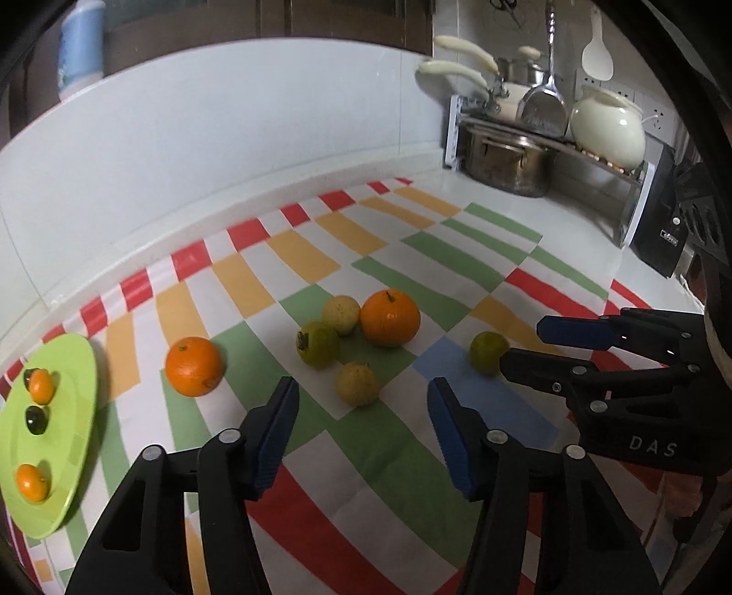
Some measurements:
How much depth separates point (502, 230) from point (444, 162)? Tell me briefly.
Roughly 20.0 centimetres.
depth of point (154, 225)
Answer in a sentence.
The camera is 24.4 centimetres from point (154, 225).
Which is nearest the camera out of point (516, 459) and point (409, 398)? Answer in a sentence.
Pretty sure it's point (516, 459).
